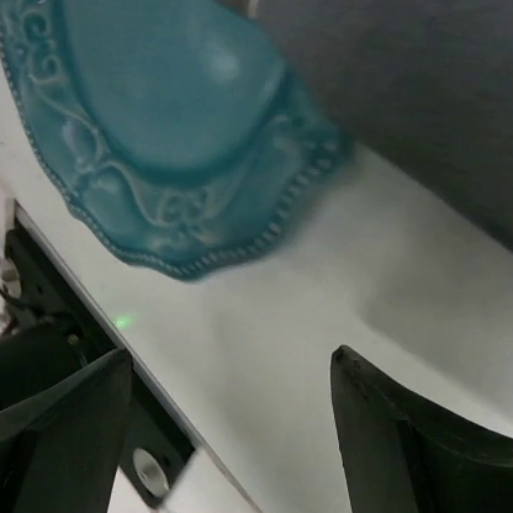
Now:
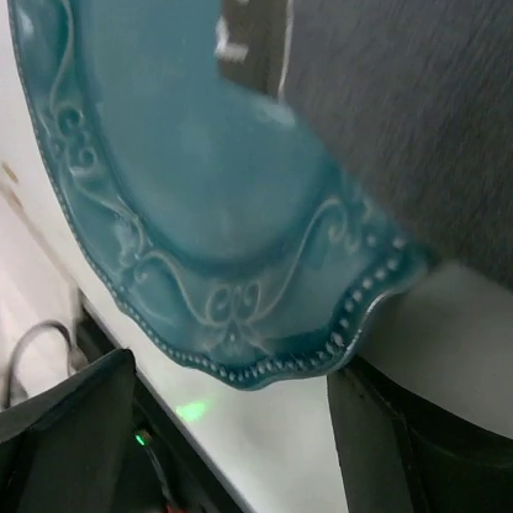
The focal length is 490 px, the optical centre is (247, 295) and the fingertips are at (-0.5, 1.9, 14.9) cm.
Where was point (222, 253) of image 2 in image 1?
[178, 164]
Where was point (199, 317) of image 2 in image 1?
[150, 219]
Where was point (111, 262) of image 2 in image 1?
[67, 168]
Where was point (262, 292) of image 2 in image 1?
[212, 197]
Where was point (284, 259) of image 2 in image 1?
[234, 168]
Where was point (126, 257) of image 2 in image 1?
[83, 164]
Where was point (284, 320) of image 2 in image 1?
[230, 217]
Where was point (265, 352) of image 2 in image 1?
[211, 245]
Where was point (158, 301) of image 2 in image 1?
[111, 206]
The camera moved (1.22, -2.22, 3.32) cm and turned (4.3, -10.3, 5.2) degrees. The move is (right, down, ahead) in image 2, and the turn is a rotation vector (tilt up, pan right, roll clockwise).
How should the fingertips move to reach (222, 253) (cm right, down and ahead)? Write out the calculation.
Same point in image 1: (178, 164)
Lens distortion: small
Corrected for the turn = (178, 164) rotated by (-4.3, 10.3, -5.2) degrees = (257, 207)
Parallax in y = 207 − 253 = -46 px
Pixels from centre = 207 − 295 = -88 px
Depth = (focal length × move down − pixels from centre × move ahead) / parallax = (490 × (-2.22) − (-88) × 3.32) / (-46) = (-1087.8 − (-292.16)) / (-46) = -795.64 / (-46) = 17.3 cm
Right of the camera = (x − centre x) × depth / focal length = (222 − 247) × 17.3 / 490 = -0.9 cm
Down from the camera = (y − centre y) × depth / focal length = (253 − 295) × 17.3 / 490 = -1.5 cm
From the fingertips = (right, down, depth) − fingertips = (-0.9, -1.5, 17.3) − (-0.5, 1.9, 14.9) = (-0.4, -3.4, 2.4) cm
If I closed now, would that point be between the fingertips? no
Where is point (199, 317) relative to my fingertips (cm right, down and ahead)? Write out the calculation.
Same point in image 1: (150, 219)
Lens distortion: small
Corrected for the turn = (150, 219) rotated by (-4.3, 10.3, -5.2) degrees = (235, 262)
Parallax in y = 262 − 317 = -55 px
Pixels from centre = 262 − 295 = -33 px
Depth = (focal length × move down − pixels from centre × move ahead) / parallax = (490 × (-2.22) − (-33) × 3.32) / (-55) = (-1087.8 − (-109.56)) / (-55) = -978.24 / (-55) = 17.8 cm
Right of the camera = (x − centre x) × depth / focal length = (199 − 247) × 17.8 / 490 = -1.7 cm
Down from the camera = (y − centre y) × depth / focal length = (317 − 295) × 17.8 / 490 = 0.8 cm
From the fingertips = (right, down, depth) − fingertips = (-1.7, 0.8, 17.8) − (-0.5, 1.9, 14.9) = (-1.2, -1.1, 2.9) cm
If I closed now, would that point be between the fingertips? no
